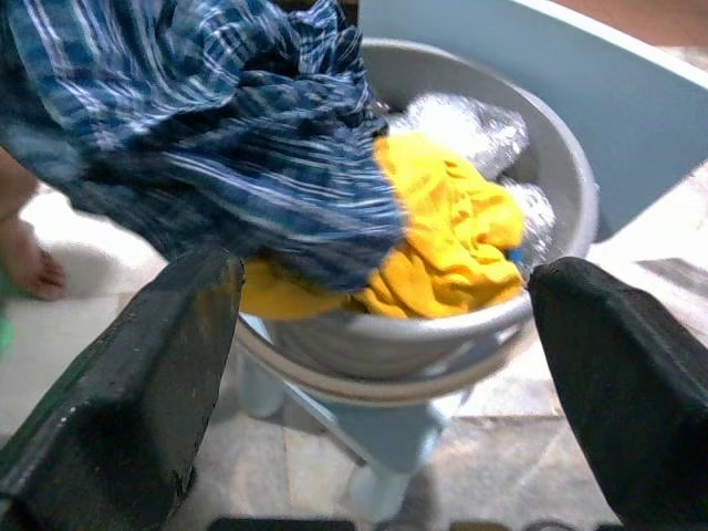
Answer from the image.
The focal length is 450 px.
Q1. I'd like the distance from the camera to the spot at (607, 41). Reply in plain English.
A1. Approximately 0.372 m.

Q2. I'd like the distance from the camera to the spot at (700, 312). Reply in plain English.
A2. Approximately 1.001 m.

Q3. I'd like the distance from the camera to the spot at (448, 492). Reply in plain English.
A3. Approximately 0.740 m.

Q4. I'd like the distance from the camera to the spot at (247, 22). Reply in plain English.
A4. Approximately 0.219 m.

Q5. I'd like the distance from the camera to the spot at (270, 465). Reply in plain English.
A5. Approximately 0.751 m.

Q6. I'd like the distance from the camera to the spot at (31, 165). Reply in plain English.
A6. Approximately 0.204 m.

